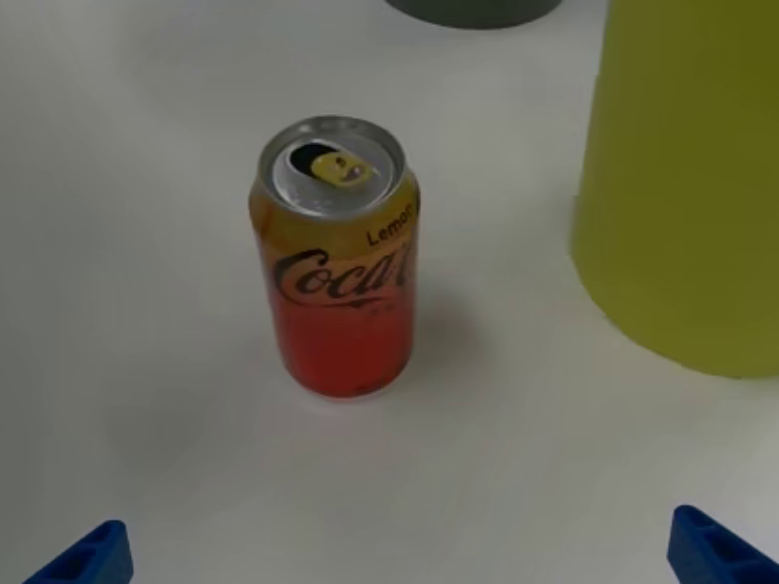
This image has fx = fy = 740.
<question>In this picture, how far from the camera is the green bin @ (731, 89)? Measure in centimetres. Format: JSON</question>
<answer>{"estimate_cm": 25}</answer>
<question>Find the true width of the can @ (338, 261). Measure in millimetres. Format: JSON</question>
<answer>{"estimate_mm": 60}</answer>
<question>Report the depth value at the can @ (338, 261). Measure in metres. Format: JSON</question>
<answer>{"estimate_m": 0.27}</answer>
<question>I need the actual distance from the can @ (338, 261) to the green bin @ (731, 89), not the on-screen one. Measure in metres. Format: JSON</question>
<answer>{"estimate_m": 0.15}</answer>
